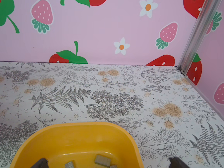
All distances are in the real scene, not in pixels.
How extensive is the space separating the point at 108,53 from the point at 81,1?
184 mm

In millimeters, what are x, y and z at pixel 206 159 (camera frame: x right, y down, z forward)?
(182, 137, 248)

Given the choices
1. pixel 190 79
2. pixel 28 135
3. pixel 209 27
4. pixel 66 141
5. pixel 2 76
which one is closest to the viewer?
pixel 66 141

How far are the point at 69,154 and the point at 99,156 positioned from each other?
0.055 metres

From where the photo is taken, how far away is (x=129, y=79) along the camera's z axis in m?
0.440

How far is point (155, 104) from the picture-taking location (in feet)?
1.175

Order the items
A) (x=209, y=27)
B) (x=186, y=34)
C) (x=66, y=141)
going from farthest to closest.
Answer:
1. (x=186, y=34)
2. (x=209, y=27)
3. (x=66, y=141)

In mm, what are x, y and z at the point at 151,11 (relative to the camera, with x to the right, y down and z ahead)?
(135, -229, 459)

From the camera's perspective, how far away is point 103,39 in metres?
0.492

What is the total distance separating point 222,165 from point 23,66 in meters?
0.583

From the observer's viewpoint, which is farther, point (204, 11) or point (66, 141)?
point (204, 11)

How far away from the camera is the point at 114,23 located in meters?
0.467

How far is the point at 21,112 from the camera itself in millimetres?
295

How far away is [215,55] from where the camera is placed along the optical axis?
44.1 cm

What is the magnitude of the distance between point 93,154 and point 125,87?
8.57 inches

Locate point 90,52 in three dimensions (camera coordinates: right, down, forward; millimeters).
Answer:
(-82, -112, 512)

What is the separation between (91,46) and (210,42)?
0.419 m

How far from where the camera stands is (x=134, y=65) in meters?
0.561

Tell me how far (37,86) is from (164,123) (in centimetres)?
35.5

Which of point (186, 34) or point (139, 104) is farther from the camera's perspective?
point (186, 34)

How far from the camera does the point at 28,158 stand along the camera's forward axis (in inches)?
6.85

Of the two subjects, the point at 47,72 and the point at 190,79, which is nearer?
the point at 47,72

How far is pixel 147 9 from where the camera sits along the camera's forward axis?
454mm
